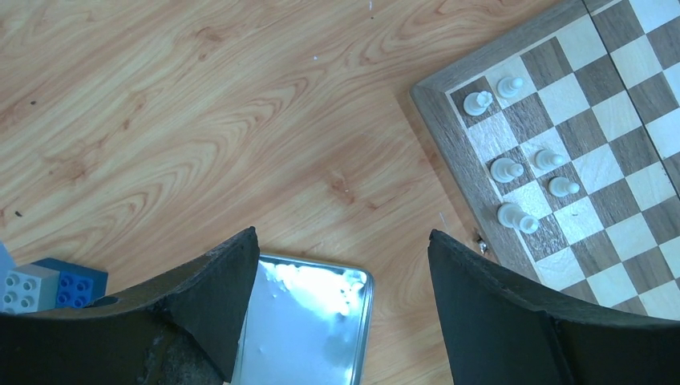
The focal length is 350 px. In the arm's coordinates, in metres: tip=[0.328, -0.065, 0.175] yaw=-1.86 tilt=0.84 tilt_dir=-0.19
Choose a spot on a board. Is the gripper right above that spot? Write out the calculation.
Board: at (593, 54)
Spot straight below the gripper: (363, 204)
Error right in the image: about 0.176 m
Error up in the image: about 0.120 m
Image right, in the arm's axes = (cos(yaw), sin(yaw)) = (cos(-1.86), sin(-1.86)) = (-0.285, -0.958)
Image up, in the arm's axes = (-sin(yaw), cos(yaw)) = (0.958, -0.285)
Move = error right * image right + error up * image up = 0.176 * (-0.285, -0.958) + 0.120 * (0.958, -0.285) = (0.065, -0.203) m
New position = tip + move = (0.328, -0.065) + (0.065, -0.203) = (0.393, -0.268) m
Distance to move = sqrt(0.065^2 + (-0.203)^2) = 0.213 m
Lined up (within 0.02 m)? 0.213 >= 0.02, so no
